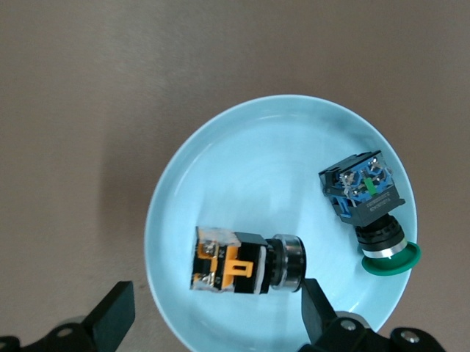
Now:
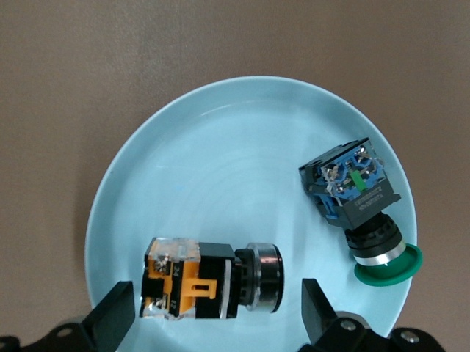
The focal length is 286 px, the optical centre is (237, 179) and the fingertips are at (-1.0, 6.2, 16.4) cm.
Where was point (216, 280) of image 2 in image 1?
[253, 262]
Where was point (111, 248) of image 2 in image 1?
[163, 233]
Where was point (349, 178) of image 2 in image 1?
[362, 184]
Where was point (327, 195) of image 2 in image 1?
[343, 197]
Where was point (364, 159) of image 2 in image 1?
[376, 168]
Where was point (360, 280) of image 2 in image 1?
[366, 270]
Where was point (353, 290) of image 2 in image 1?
[360, 279]
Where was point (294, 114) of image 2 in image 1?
[316, 126]
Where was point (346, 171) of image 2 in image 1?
[360, 177]
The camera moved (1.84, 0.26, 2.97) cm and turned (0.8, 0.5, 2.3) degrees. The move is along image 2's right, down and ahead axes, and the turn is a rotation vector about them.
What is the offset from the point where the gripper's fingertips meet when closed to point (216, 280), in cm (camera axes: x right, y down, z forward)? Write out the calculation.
In image 1: (253, 262)
Lens distortion: small
With the camera's turn undone = (253, 262) rotated by (-0.8, -0.5, -2.3) degrees = (254, 266)
Shift in x = 254 - 216 = 38 px
Pixels from centre = 254 - 237 = 17 px
Depth = (focal length * move right - pixels from centre * move ahead) / shift = (286 * 1.84 - 17 * 2.97) / 38 = (526.24 - 50.49) / 38 = 475.75 / 38 = 12.5 cm
Right of the camera = (x - centre x) * depth / focal length = (216 - 237) * 12.5 / 286 = -0.9 cm
Down from the camera = (y - centre y) * depth / focal length = (280 - 179) * 12.5 / 286 = 4.4 cm
From the fingertips = (right, down, depth) - fingertips = (-0.9, 4.4, 12.5) - (-1.0, 6.2, 16.4) = (0.1, -1.8, -3.9) cm
Would closing now pinch that exact spot? no
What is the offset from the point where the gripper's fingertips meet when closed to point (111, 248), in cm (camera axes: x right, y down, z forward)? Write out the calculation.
In image 1: (163, 233)
Lens distortion: small
With the camera's turn undone = (163, 233) rotated by (-0.8, -0.5, -2.3) degrees = (162, 240)
Shift in x = 162 - 111 = 51 px
Pixels from centre = 162 - 237 = -75 px
Depth = (focal length * move right - pixels from centre * move ahead) / shift = (286 * 1.84 - (-75) * 2.97) / 51 = (526.24 - (-222.75)) / 51 = 748.99 / 51 = 14.7 cm
Right of the camera = (x - centre x) * depth / focal length = (111 - 237) * 14.7 / 286 = -6.5 cm
Down from the camera = (y - centre y) * depth / focal length = (248 - 179) * 14.7 / 286 = 3.5 cm
From the fingertips = (right, down, depth) - fingertips = (-6.5, 3.5, 14.7) - (-1.0, 6.2, 16.4) = (-5.5, -2.7, -1.7) cm
Would closing now pinch that exact spot? no
